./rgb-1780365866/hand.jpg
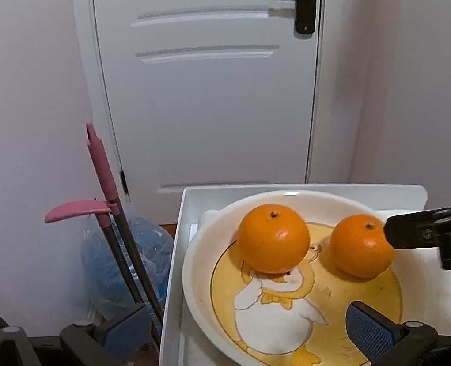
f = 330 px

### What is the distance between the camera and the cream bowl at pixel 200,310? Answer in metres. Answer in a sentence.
It's 0.211 metres away.

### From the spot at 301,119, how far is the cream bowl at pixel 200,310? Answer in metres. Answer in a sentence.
They're about 1.106 metres apart.

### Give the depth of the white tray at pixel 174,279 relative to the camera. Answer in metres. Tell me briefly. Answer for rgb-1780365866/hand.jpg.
0.233 metres or so.

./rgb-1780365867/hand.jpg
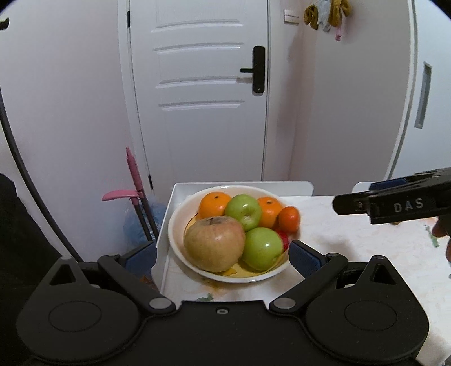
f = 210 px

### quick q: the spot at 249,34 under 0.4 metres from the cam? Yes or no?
no

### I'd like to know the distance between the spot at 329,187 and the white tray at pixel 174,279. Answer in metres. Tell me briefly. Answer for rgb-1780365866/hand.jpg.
Approximately 0.185 metres.

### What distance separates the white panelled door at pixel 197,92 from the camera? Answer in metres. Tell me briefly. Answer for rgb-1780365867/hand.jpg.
Somewhere near 1.083 metres.

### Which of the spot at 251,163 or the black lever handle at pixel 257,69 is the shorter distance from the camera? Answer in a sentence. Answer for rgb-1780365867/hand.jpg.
That would be the black lever handle at pixel 257,69.

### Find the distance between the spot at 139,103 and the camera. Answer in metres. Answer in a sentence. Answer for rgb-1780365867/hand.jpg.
The spot at 139,103 sits about 1.095 metres away.

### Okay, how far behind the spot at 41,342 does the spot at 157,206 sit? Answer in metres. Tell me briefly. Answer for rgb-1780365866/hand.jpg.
1.366 metres farther.

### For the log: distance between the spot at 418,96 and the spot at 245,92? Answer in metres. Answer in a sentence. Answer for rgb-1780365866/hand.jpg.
It's about 0.604 metres.

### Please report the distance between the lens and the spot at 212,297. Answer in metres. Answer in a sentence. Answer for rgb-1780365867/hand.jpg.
The depth is 0.246 metres.

